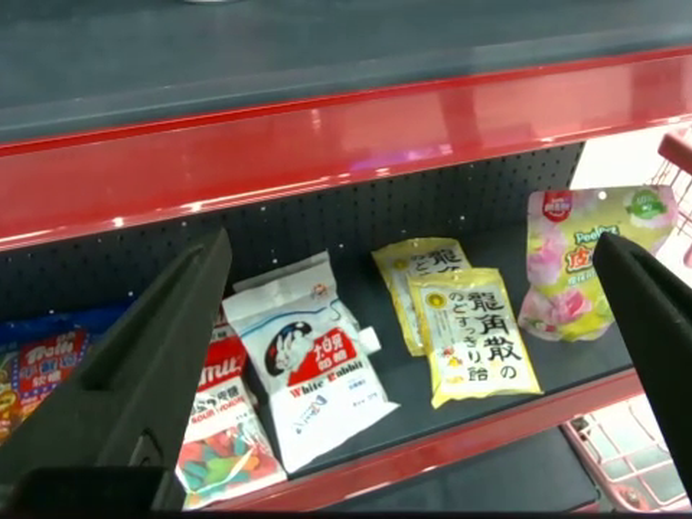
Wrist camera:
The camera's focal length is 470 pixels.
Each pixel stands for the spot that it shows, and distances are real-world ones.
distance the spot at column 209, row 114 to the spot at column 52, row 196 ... 69 mm.
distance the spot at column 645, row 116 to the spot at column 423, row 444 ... 396 mm.
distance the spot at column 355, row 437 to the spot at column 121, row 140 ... 406 mm.
